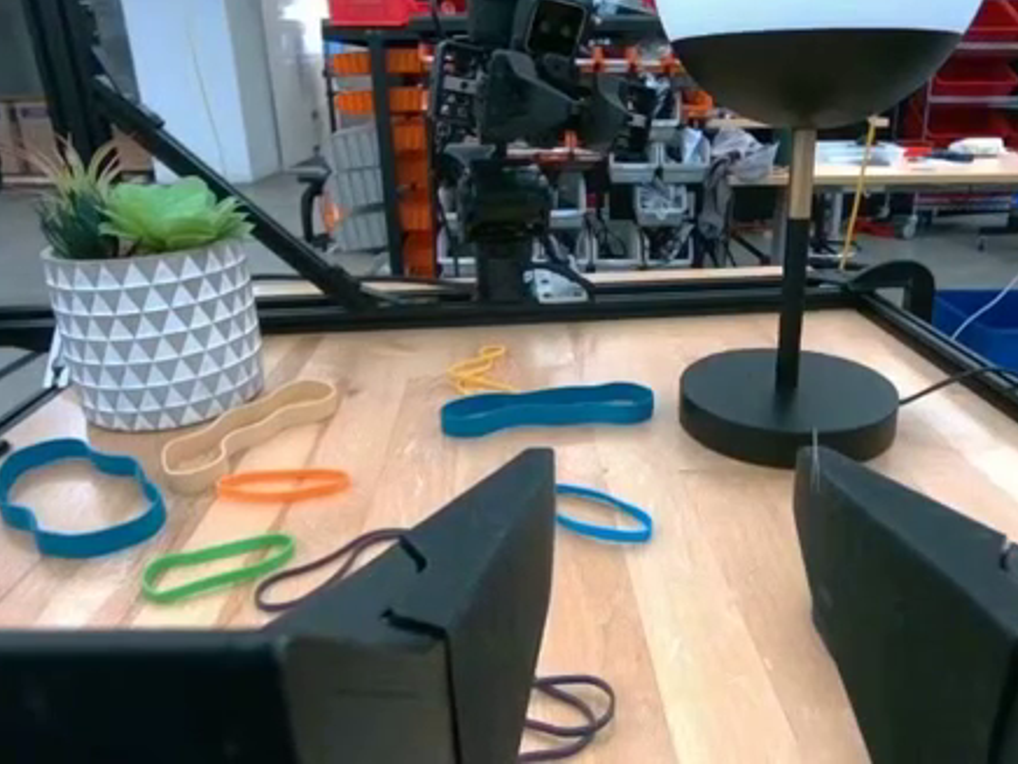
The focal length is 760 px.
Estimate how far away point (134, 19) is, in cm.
481.9
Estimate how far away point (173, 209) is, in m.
0.520
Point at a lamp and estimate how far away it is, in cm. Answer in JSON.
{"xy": [816, 12], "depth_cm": 38.2}
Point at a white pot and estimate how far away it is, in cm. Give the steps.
Location: (157, 311)
Opposite edges: (148, 258), (160, 428)
Apparent size = √((160 − 148)² + (428 − 258)²) = 170 px
Physical size ≈ 12.1 cm
Depth = focal length × physical size / apparent size = 760 × 12.1 / 170 = 54.1 cm
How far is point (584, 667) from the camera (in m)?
0.318
